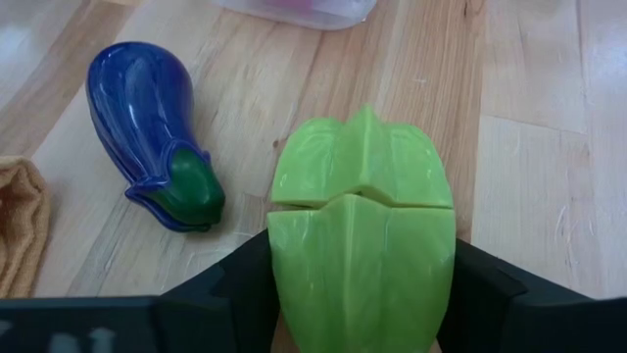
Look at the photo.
- the purple eggplant @ (152, 132) distance from lens (millimetres): 102
- shallower of the point at (444, 274) and the point at (257, 96): point at (444, 274)
- distance from camera to the point at (464, 290) (millimetres): 72
